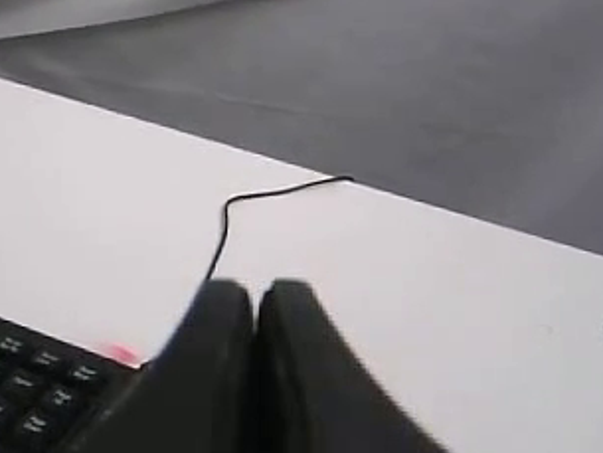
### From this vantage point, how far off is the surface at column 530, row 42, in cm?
It's about 122.7 cm away.

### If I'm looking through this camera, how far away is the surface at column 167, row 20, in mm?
About 1328 mm from the camera.

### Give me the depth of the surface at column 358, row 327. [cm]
It's roughly 56.3 cm from the lens.

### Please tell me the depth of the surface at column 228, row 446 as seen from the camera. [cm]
Looks like 8.0 cm.

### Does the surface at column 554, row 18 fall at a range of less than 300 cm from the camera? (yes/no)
yes

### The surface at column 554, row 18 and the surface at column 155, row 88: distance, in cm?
About 55.0 cm, straight-line.

